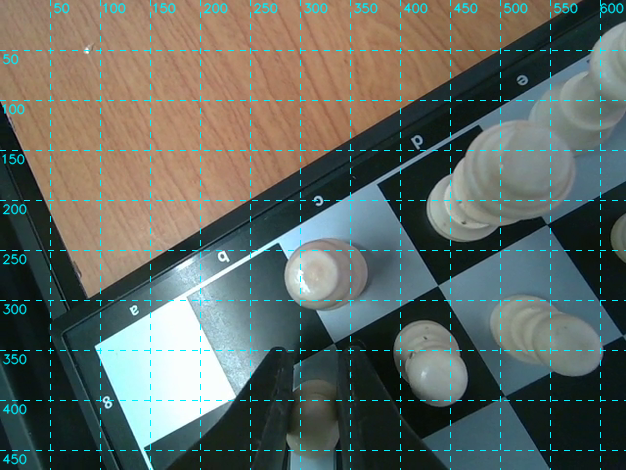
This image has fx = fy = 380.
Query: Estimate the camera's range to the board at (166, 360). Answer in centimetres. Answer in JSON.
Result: {"result_cm": 11.0}
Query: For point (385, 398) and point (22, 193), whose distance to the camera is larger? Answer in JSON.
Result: {"result": "point (22, 193)"}
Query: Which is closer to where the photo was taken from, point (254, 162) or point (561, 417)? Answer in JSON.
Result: {"result": "point (561, 417)"}
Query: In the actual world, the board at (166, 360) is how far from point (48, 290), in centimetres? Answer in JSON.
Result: {"result_cm": 8.8}
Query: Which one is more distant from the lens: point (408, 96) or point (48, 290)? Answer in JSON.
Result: {"result": "point (48, 290)"}
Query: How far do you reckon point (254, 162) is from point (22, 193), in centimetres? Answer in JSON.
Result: {"result_cm": 11.8}
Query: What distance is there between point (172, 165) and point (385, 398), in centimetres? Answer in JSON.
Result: {"result_cm": 10.6}
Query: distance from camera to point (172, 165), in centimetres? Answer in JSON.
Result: {"result_cm": 13.4}
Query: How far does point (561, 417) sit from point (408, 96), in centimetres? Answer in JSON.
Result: {"result_cm": 9.9}
